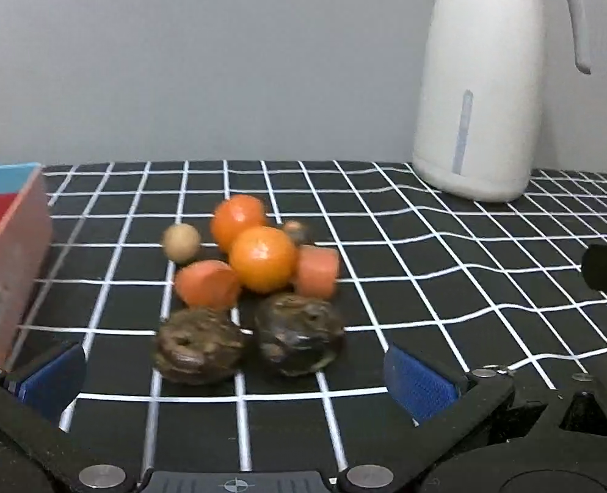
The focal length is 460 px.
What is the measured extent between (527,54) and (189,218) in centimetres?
32.6

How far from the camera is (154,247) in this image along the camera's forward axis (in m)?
0.299

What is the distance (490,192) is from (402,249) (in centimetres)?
14.0

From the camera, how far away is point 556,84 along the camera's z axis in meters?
0.499

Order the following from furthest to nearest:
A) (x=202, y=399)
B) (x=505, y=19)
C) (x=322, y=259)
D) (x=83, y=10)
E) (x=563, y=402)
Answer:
(x=83, y=10) > (x=505, y=19) > (x=322, y=259) > (x=202, y=399) > (x=563, y=402)

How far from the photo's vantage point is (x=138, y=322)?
0.230 m

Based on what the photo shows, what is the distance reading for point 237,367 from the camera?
0.199m

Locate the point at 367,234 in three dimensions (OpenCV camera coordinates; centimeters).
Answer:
(4.8, -0.9, 34.1)

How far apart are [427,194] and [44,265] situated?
12.83 inches

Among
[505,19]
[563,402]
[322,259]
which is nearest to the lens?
[563,402]

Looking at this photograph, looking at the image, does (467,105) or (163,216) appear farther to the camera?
(467,105)

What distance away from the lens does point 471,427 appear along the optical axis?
2.98 inches

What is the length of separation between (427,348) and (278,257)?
9.4 centimetres

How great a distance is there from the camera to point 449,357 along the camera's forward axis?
22.7cm

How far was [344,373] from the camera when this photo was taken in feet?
0.699

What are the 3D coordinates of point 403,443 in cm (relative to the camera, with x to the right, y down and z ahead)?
(1.8, 3.3, 7.2)

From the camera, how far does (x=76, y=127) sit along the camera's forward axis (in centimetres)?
44.8

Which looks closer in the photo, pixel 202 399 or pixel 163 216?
pixel 202 399

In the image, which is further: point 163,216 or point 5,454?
point 163,216

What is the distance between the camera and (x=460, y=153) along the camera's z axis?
0.392m

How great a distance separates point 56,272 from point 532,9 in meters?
0.435

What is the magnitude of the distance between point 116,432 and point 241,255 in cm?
11.8

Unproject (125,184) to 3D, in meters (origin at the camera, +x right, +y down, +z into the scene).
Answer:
(-0.160, -0.056, 0.388)
